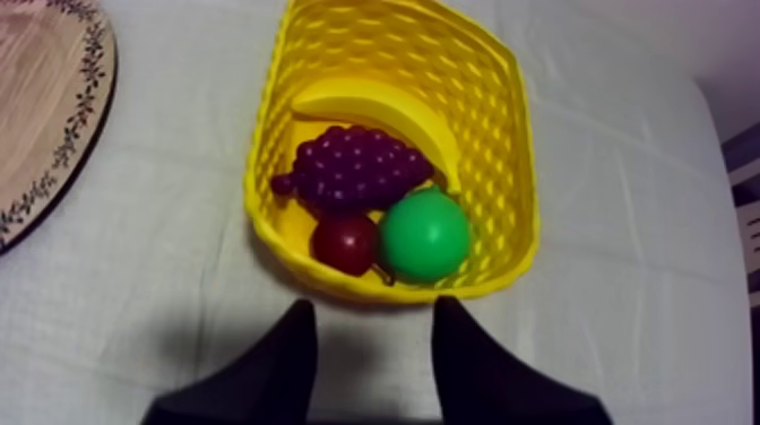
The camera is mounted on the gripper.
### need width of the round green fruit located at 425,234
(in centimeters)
6.5 centimeters wide.

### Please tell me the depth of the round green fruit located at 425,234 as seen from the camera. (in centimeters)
29.4 centimeters from the camera.

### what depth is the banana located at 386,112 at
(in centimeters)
Roughly 36.1 centimeters from the viewpoint.

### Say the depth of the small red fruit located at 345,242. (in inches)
11.4 inches or so.

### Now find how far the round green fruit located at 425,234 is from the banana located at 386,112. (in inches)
Straight line: 4.8 inches.

